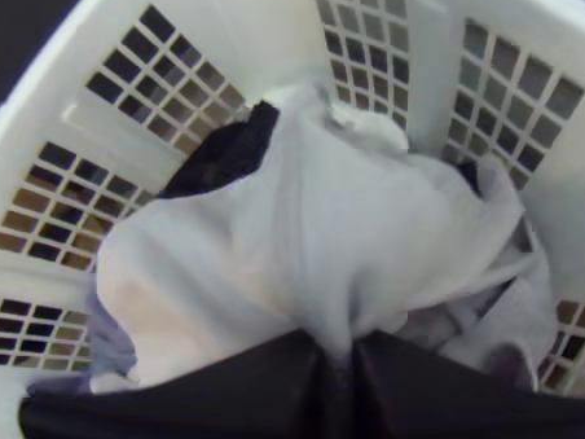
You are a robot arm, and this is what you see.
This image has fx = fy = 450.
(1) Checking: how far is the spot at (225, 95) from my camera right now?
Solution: Estimated at 40.3 centimetres.
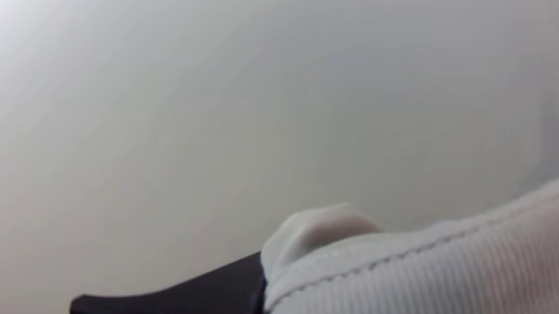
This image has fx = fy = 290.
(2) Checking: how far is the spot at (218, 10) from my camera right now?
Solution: Estimated at 34.3 centimetres.
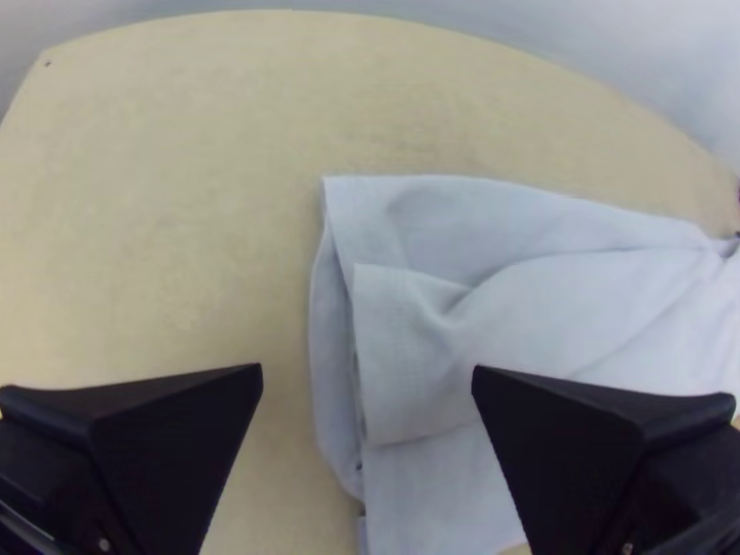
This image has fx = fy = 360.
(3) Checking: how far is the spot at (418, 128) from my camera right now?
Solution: Estimated at 20.2 centimetres.
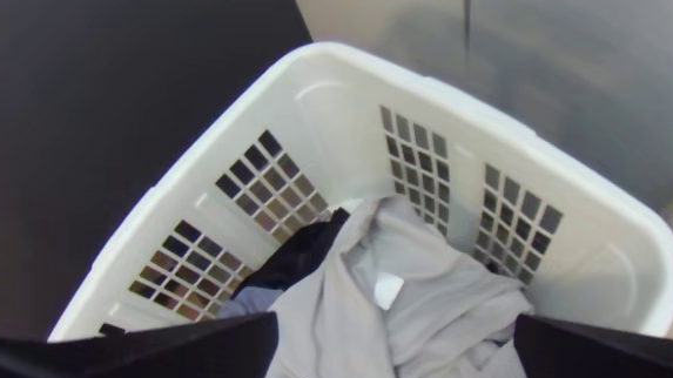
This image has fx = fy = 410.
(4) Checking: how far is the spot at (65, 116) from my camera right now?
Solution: Estimated at 73.2 centimetres.
